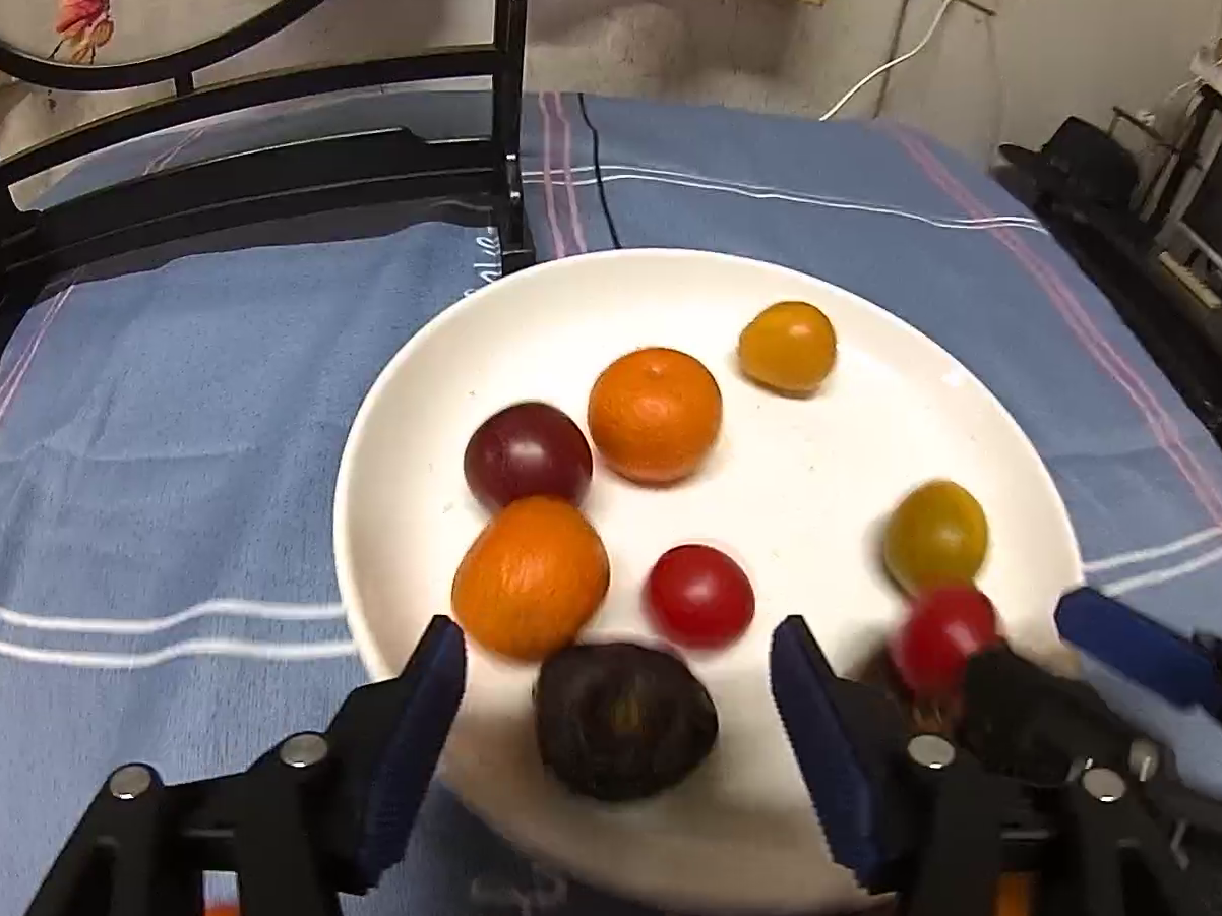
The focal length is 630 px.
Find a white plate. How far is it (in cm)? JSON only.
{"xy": [830, 456], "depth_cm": 23.8}
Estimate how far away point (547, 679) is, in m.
0.14
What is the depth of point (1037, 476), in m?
0.21
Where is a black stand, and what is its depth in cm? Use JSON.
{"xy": [269, 181], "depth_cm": 26.7}
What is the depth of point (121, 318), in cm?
25.2
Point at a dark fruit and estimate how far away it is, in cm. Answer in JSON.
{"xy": [626, 721], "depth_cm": 13.9}
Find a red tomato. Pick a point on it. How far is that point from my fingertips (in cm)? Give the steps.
Where the fingertips would meet: pixel (614, 636), depth ≈ 13.1 cm
Red tomato: pixel (699, 596), depth ≈ 15.9 cm
Ahead = object depth − fingertip depth = 15.9 − 13.1 = 2.8 cm
Right of the fingertips ≈ 2.2 cm
Down from the fingertips ≈ -0.3 cm
Distance = √(ahead² + right² + down²) = √(2.8² + 2.2² + (-0.3)²) = 3.6 cm
